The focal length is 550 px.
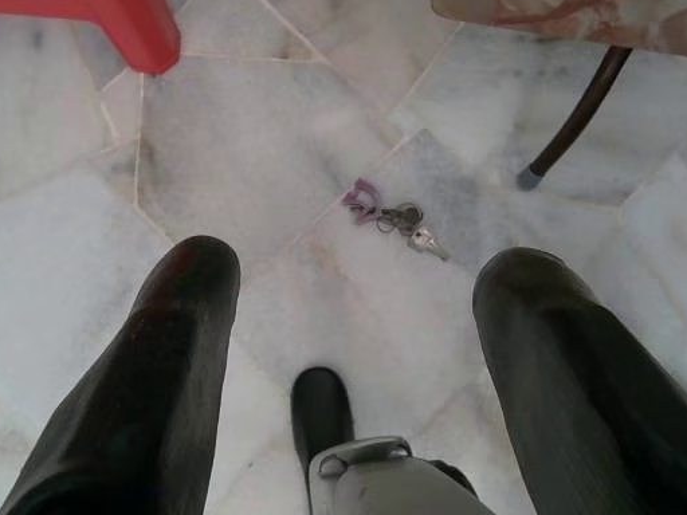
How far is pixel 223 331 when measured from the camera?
0.312 ft

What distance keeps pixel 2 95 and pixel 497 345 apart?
80.4 centimetres

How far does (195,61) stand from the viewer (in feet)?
2.361

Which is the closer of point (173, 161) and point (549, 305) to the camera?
point (549, 305)

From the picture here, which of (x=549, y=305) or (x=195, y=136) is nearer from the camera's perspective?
(x=549, y=305)

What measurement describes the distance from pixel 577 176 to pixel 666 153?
127 mm

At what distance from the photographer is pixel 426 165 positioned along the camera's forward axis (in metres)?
0.714

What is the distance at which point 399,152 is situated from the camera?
715 millimetres

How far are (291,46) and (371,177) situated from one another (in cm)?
21.1

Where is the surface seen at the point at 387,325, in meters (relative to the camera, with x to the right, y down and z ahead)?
(0.052, 0.084, 0.680)

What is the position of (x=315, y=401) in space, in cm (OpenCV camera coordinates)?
(-3.3, 16.9, 63.9)

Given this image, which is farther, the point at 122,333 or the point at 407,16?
the point at 407,16

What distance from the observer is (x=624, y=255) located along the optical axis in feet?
2.346

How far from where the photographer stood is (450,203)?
2.324 feet

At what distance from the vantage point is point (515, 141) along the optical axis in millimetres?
726

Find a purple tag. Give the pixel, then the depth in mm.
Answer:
[368,195], 702 mm

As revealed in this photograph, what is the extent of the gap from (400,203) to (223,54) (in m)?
0.311

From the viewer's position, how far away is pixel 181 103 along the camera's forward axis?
0.709 metres
